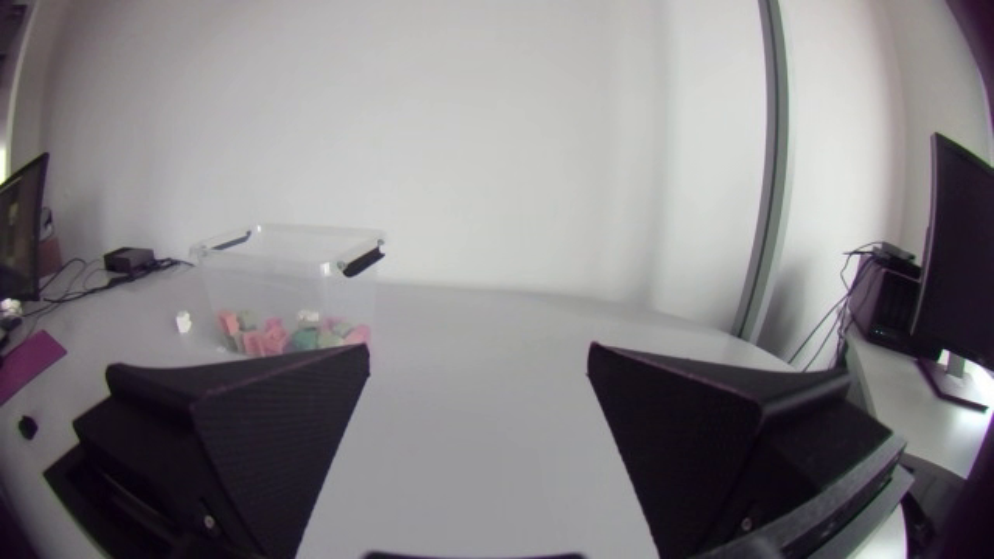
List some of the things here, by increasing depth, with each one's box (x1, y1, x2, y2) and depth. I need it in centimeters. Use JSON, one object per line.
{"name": "clear plastic box", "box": [189, 224, 385, 357], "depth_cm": 38.8}
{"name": "pink foam block", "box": [262, 326, 290, 356], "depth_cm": 42.7}
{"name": "pink foam block", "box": [217, 311, 239, 335], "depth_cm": 43.6}
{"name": "pink foam block", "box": [242, 331, 266, 357], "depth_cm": 43.8}
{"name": "pink foam block", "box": [345, 325, 371, 345], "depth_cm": 50.1}

